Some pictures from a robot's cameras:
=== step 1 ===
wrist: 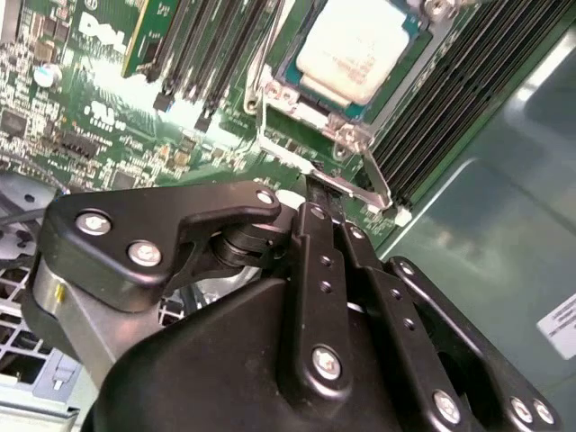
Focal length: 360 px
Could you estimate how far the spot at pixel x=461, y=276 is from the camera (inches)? 7 inches
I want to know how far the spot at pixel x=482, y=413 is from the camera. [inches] 3 inches
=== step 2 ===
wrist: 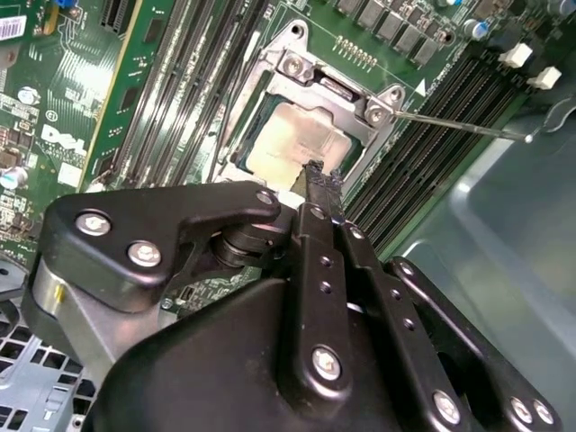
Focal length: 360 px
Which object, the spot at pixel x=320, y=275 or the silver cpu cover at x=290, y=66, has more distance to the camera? the silver cpu cover at x=290, y=66
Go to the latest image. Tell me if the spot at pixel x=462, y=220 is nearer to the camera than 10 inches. yes
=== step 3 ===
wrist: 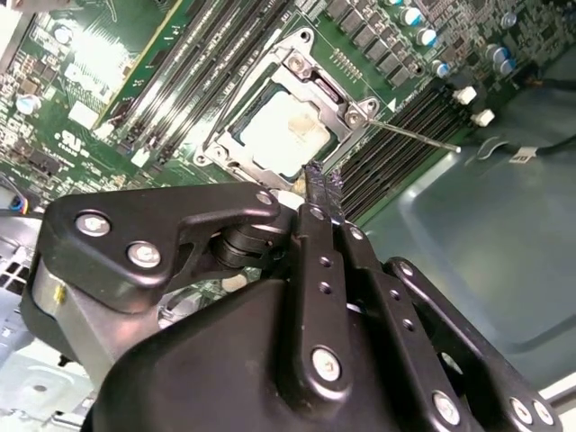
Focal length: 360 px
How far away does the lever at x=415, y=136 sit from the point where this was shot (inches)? 9 inches
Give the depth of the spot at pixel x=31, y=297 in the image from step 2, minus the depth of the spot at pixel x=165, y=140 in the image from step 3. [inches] -5 inches
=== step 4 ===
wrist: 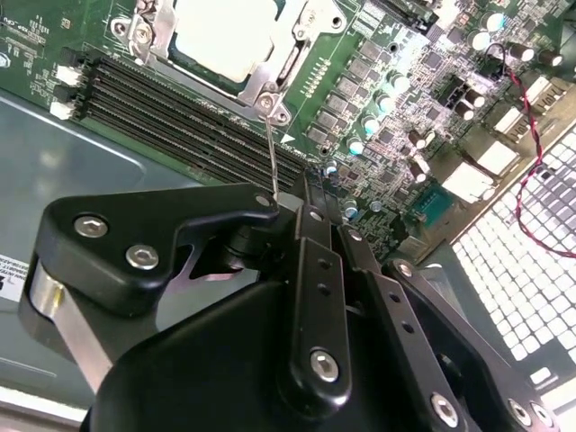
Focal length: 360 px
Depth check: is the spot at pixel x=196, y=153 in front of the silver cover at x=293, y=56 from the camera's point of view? no
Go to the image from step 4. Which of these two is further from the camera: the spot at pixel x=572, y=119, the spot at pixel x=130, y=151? the spot at pixel x=130, y=151
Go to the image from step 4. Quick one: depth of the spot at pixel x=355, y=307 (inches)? 4 inches
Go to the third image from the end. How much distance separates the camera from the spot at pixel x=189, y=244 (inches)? 4 inches
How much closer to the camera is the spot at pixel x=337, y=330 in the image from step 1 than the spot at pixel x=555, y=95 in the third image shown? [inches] 5 inches
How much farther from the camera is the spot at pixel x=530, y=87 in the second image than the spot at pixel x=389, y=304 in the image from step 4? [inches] 3 inches
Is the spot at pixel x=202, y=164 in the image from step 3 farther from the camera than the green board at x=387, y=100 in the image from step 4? yes
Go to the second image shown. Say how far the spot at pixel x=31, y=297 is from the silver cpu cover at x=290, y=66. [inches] 5 inches
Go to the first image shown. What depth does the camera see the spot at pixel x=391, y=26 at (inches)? 6 inches
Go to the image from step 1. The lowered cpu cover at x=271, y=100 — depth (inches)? 7 inches
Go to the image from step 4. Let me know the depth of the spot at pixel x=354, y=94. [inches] 8 inches
